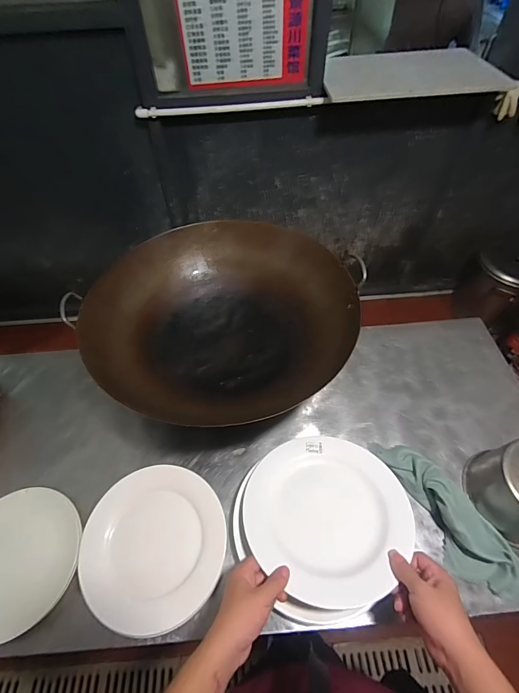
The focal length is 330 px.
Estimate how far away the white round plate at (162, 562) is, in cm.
58.2
